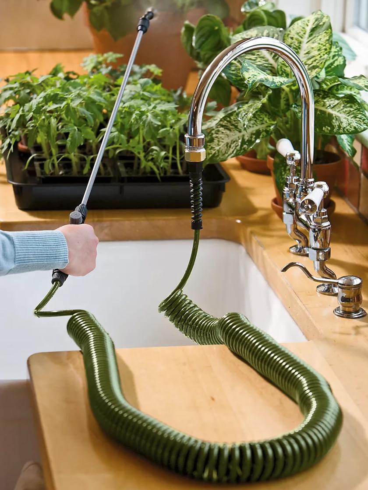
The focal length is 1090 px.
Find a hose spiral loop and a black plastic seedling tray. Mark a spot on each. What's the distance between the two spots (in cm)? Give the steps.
Hose spiral loop: at (189, 446), depth ≈ 139.9 cm
Black plastic seedling tray: at (110, 190), depth ≈ 223.8 cm
Gap in the image plane ≈ 40.3 cm
Depth gap = 223.8 - 139.9 = 83.9 cm
Total distance = √(gap in the image plane² + depth gap²) = √(40.3² + 83.9²) = 93.1 cm
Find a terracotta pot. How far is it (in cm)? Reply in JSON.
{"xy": [154, 45], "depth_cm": 293.2}
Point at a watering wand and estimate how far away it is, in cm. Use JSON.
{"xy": [82, 207], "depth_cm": 182.2}
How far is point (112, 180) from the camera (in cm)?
227.9
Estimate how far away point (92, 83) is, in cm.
237.4
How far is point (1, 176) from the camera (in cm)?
248.6
